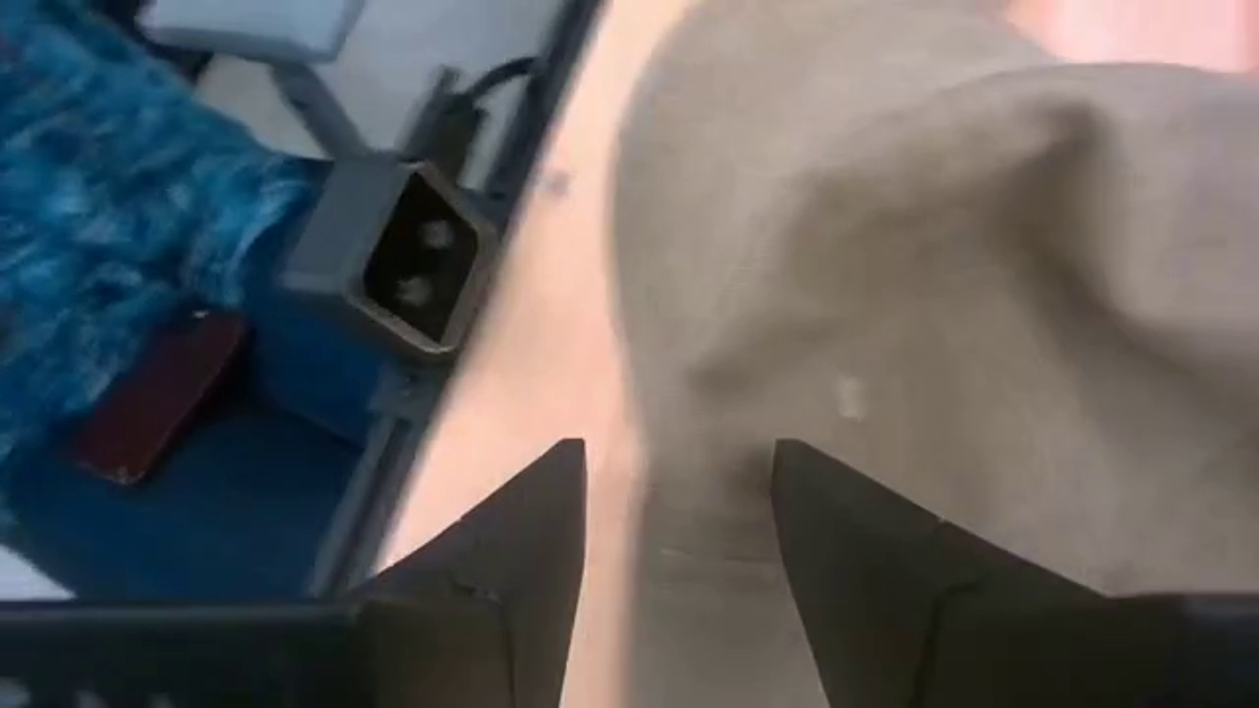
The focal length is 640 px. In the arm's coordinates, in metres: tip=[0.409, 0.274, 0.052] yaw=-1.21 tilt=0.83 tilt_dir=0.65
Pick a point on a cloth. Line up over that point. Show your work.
Cloth: pixel (937, 217)
Where the gripper would land: (740, 523)
Gap right in the picture ≈ 0.046 m
Gap up in the picture ≈ 0.037 m
Picture right, in the arm's axes = (cos(yaw), sin(yaw)) = (cos(-1.21), sin(-1.21)) = (0.353, -0.936)
Picture up, in the arm's axes = (-sin(yaw), cos(yaw)) = (0.936, 0.353)
Move = gap right × picture right + gap up × picture up = 0.046 × (0.353, -0.936) + 0.037 × (0.936, 0.353) = (0.051, -0.030) m
Target = tip + move = (0.409, 0.274) + (0.051, -0.030) = (0.460, 0.244) m
Length of the move = √(0.051² + (-0.030)²) = 0.059 m
Lined up already (within 0.02 m)? 0.059 ≥ 0.02, so no
